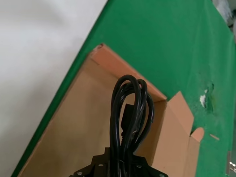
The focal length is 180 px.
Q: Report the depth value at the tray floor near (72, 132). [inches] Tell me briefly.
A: The camera sees the tray floor near (72, 132) at a depth of 11.1 inches.
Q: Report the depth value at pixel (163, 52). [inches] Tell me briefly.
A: The camera sees pixel (163, 52) at a depth of 18.6 inches.
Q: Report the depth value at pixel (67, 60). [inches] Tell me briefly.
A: The camera sees pixel (67, 60) at a depth of 11.7 inches.
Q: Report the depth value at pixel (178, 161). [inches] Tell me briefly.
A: The camera sees pixel (178, 161) at a depth of 16.1 inches.
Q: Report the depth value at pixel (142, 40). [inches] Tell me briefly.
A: The camera sees pixel (142, 40) at a depth of 16.9 inches.
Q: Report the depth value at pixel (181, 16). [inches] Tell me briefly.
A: The camera sees pixel (181, 16) at a depth of 22.0 inches.
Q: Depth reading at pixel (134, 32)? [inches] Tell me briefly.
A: The range from the camera to pixel (134, 32) is 16.4 inches.
